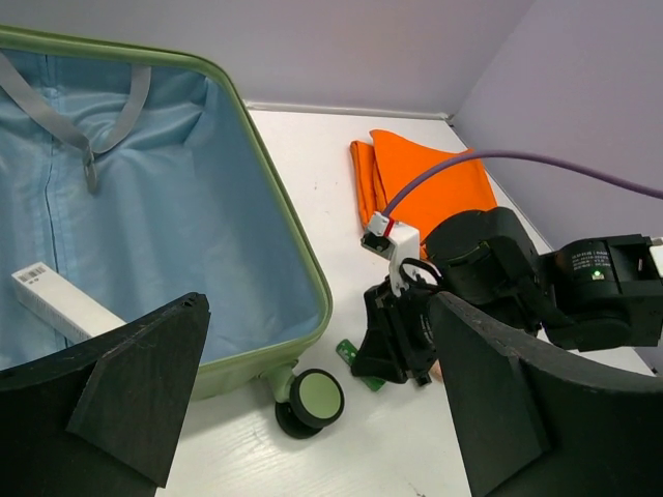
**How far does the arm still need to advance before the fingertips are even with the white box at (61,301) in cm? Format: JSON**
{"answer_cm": 10.9}

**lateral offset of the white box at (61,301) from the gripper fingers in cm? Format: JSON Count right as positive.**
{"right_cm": -23.4}

